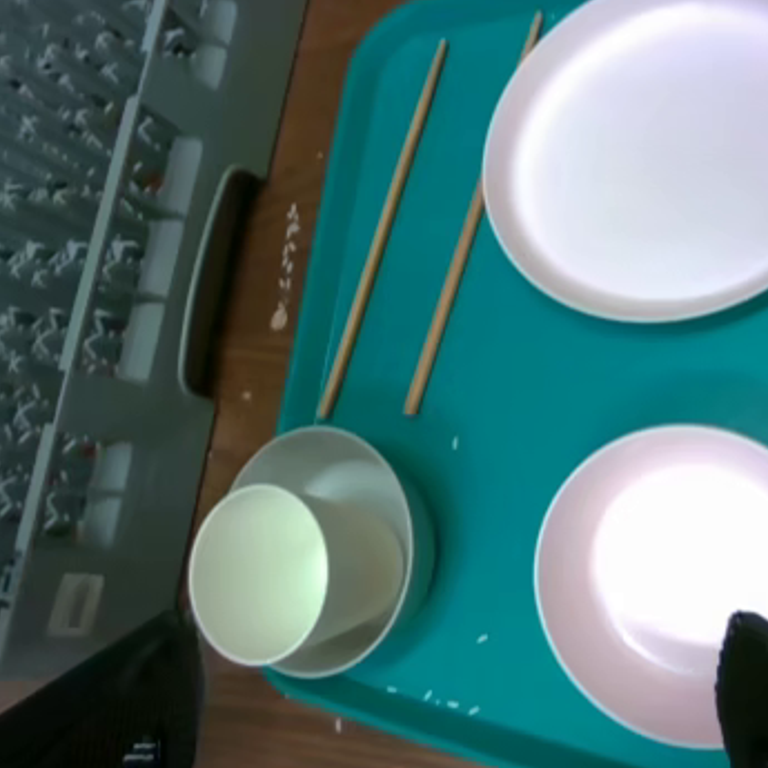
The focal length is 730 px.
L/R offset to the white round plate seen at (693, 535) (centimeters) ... right 9.9
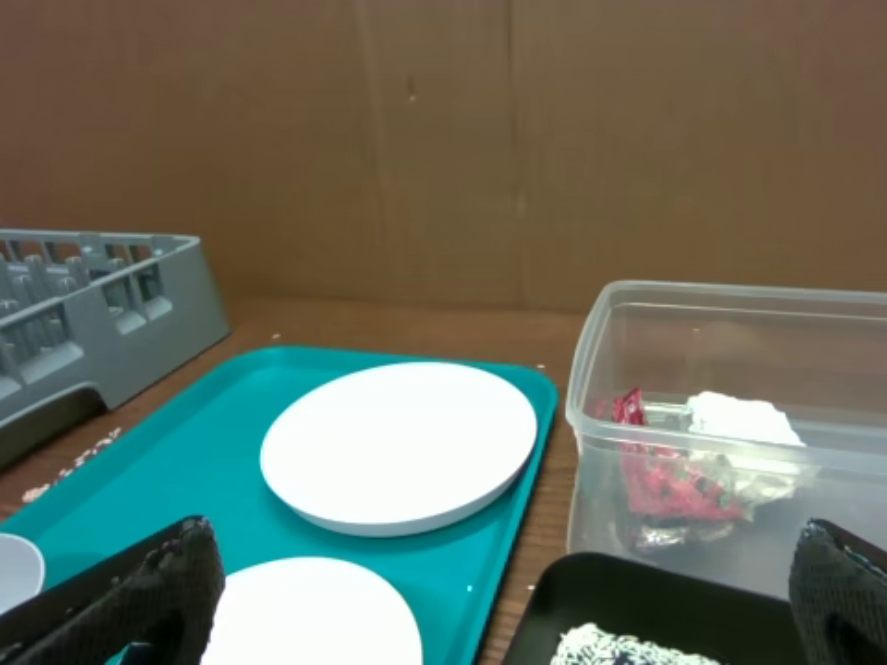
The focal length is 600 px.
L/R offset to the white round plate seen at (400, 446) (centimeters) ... left 7.4
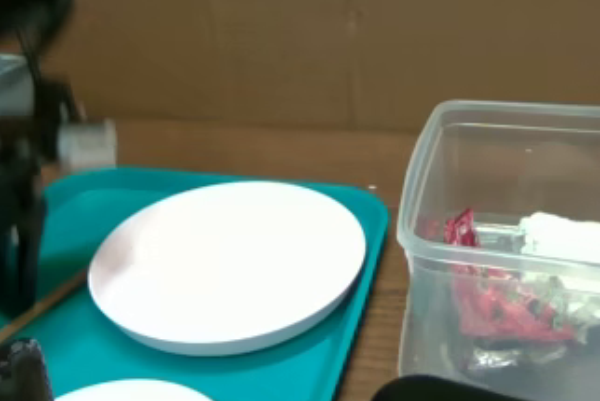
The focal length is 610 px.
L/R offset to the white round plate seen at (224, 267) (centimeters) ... left 7.7
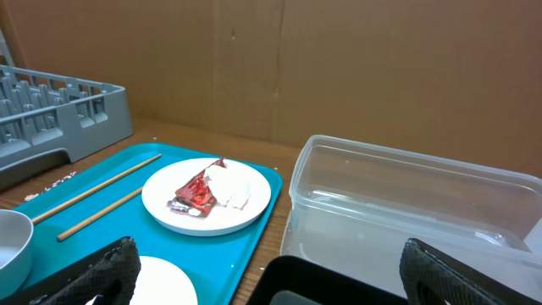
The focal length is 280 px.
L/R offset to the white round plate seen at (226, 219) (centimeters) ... left 5.8
